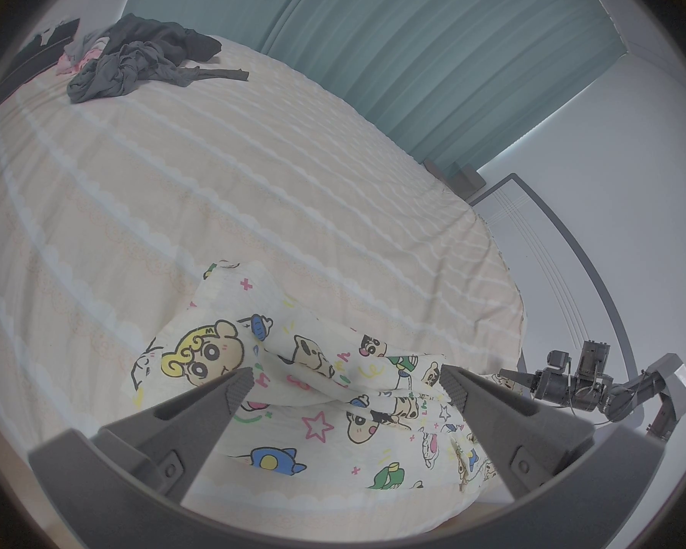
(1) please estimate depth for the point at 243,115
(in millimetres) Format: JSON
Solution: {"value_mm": 293}
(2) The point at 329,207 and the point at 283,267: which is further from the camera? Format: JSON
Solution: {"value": "point at 329,207"}
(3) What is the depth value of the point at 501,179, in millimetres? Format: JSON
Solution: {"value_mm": 1054}
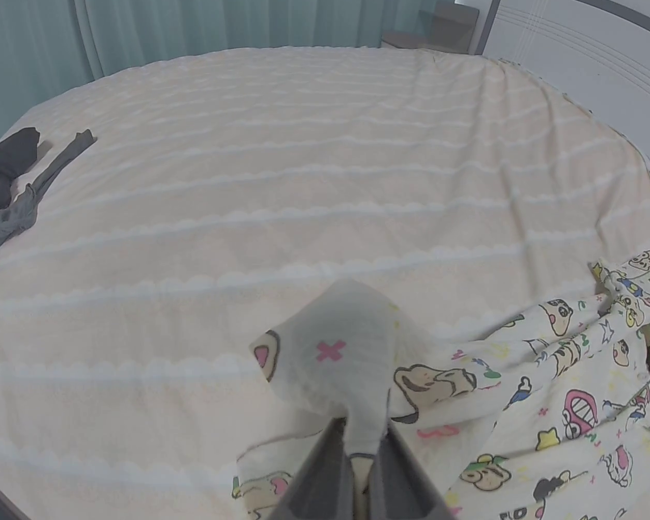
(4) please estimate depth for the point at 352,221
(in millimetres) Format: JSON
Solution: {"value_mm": 281}
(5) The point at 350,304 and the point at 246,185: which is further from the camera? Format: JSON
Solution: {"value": "point at 246,185"}
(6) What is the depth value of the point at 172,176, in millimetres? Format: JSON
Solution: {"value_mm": 332}
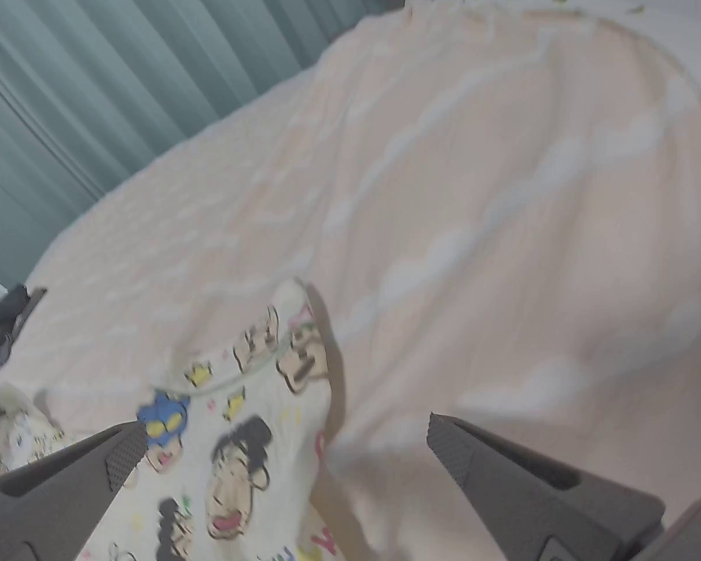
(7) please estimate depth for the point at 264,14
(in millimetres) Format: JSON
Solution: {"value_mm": 877}
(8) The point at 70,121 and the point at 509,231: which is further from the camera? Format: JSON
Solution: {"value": "point at 70,121"}
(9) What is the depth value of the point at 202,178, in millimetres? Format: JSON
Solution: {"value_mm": 523}
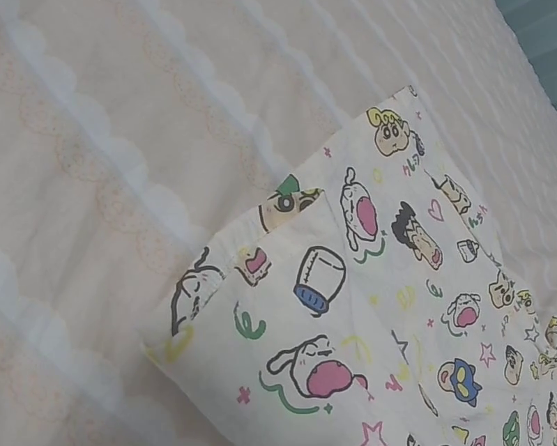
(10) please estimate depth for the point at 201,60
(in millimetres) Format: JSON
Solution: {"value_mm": 217}
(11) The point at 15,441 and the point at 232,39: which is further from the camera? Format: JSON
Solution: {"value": "point at 232,39"}
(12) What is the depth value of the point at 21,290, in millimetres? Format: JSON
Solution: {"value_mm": 125}
